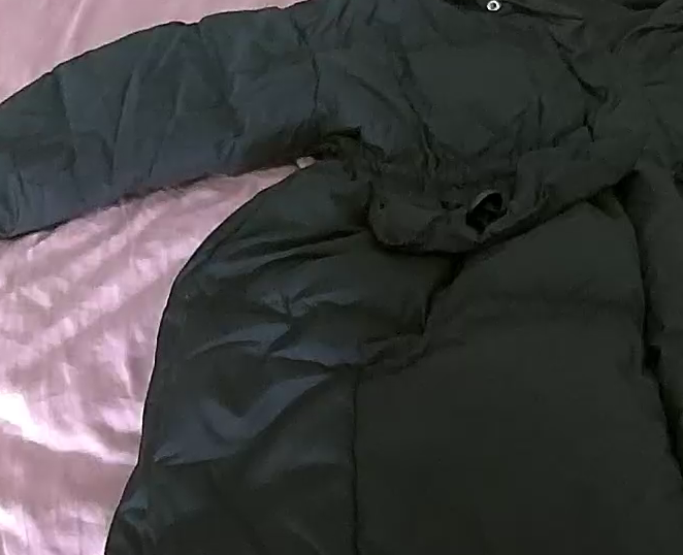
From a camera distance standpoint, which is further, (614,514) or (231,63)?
(231,63)

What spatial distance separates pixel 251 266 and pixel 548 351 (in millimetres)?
171

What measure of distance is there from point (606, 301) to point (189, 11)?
1.924ft

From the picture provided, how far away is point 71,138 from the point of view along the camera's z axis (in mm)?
490

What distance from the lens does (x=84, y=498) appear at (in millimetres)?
346

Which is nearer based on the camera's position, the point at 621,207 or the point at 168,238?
the point at 621,207

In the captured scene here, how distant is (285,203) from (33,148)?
24.7 cm

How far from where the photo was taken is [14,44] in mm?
697

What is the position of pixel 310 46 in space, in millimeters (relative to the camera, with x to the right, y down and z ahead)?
(-33, -202, 535)

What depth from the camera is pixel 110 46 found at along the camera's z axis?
1.798 ft

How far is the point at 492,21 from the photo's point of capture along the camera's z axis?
0.544 meters

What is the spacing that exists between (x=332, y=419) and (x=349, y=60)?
31.9cm

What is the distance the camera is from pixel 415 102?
0.487 m

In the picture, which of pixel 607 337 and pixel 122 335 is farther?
pixel 122 335

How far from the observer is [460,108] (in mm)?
473

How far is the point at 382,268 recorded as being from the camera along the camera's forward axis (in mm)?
363

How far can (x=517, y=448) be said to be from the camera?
0.278m

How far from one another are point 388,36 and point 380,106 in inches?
4.71

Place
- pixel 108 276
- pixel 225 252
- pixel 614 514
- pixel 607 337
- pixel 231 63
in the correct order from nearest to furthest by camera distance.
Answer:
pixel 614 514
pixel 607 337
pixel 225 252
pixel 108 276
pixel 231 63

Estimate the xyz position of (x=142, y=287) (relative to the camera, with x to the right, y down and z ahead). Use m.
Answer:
(-0.139, 0.003, 0.430)

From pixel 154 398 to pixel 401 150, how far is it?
0.792ft

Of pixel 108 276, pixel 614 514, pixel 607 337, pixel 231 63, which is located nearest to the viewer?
pixel 614 514

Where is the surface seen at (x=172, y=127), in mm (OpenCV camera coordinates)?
(-136, -121, 488)
